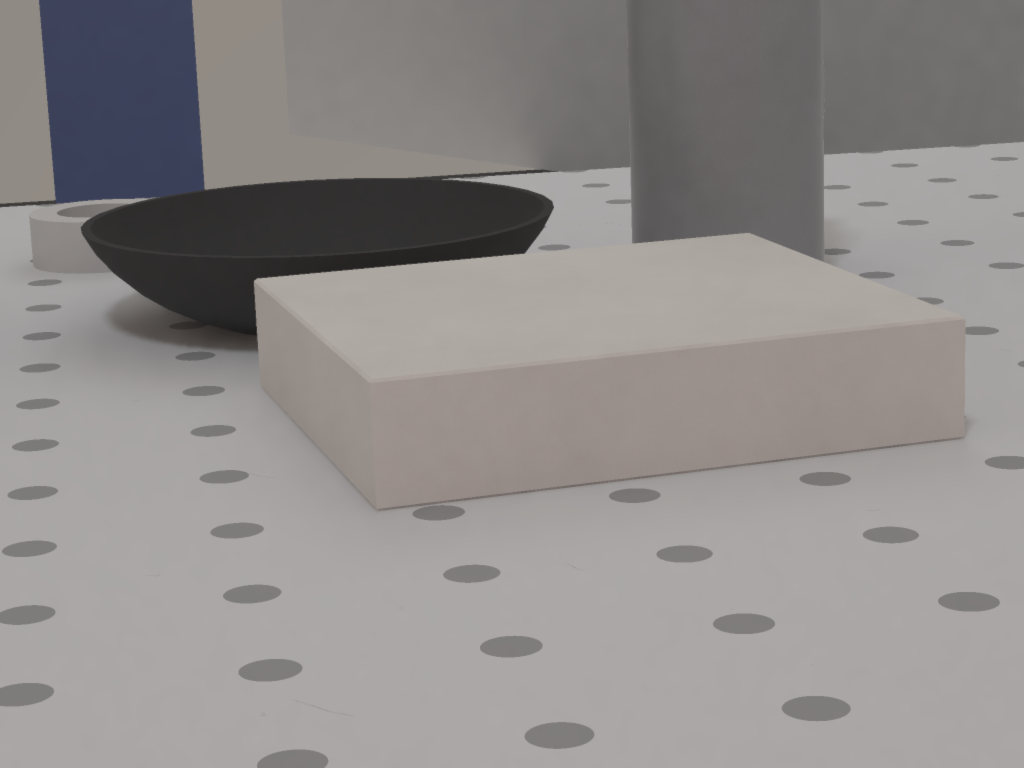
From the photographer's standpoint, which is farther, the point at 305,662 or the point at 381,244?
the point at 381,244

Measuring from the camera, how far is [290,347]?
624 millimetres

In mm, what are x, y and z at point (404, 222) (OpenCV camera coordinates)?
(-38, -57, 821)

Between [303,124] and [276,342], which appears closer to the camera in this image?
[276,342]

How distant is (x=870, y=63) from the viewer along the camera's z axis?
181.32 inches

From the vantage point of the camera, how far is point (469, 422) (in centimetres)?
54.8

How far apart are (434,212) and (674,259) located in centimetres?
16.8

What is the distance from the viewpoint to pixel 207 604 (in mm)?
485

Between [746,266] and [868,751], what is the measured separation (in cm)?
27.5

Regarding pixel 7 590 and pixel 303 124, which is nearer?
pixel 7 590

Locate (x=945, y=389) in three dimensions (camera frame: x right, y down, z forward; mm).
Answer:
(108, 1, 584)

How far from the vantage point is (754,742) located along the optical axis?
403 millimetres

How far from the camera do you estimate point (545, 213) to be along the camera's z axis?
74.5 cm

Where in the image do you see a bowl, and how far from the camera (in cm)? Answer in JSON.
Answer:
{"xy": [302, 231], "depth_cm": 82.3}

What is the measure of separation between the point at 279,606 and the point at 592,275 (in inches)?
7.76

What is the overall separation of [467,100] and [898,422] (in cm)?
508.8

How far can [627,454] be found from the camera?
562 mm

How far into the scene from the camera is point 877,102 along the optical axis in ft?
15.122
